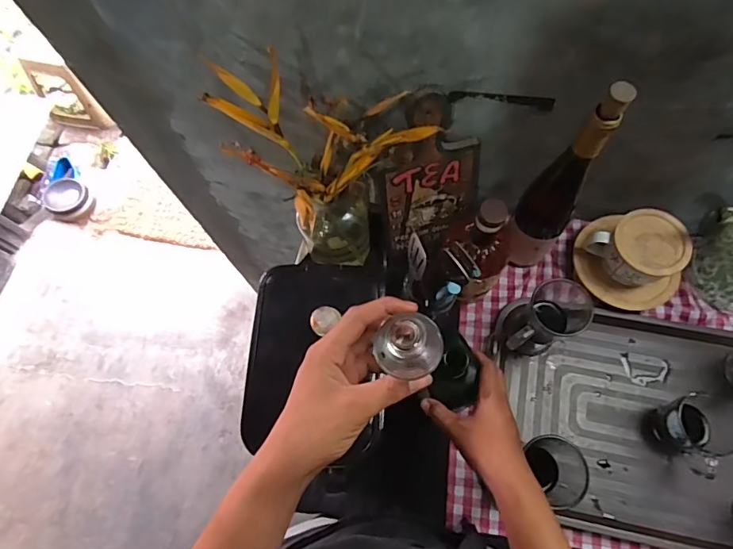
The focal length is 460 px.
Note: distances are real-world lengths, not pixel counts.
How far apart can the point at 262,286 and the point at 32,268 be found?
138.2cm

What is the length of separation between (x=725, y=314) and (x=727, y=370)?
8.5 centimetres

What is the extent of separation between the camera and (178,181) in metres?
0.823

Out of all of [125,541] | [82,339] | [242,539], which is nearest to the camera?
[242,539]

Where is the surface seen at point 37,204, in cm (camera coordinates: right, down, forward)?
(-133.3, -28.5, 185.7)

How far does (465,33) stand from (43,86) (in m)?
2.321

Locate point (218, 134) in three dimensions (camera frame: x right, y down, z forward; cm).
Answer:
(-21.5, -20.4, 66.6)

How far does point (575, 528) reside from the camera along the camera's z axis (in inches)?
23.70

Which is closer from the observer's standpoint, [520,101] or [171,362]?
[520,101]

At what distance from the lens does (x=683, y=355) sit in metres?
0.667

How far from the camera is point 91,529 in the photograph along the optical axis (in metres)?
1.213

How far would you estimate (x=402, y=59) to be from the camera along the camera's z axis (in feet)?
1.676

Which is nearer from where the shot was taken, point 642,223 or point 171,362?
point 642,223

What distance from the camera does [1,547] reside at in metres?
1.188

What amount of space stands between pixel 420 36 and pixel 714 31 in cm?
27.4

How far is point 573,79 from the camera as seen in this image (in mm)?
498

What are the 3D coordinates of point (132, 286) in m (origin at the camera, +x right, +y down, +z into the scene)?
(-0.780, 0.038, 1.529)

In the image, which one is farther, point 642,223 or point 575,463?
point 642,223

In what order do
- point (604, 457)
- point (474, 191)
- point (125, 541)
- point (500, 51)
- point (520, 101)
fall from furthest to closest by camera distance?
point (125, 541), point (474, 191), point (604, 457), point (520, 101), point (500, 51)

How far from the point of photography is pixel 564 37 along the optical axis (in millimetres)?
453

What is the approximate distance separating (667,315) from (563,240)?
184 millimetres

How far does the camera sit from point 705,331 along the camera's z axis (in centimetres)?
67.2

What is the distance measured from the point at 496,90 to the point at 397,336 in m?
0.327
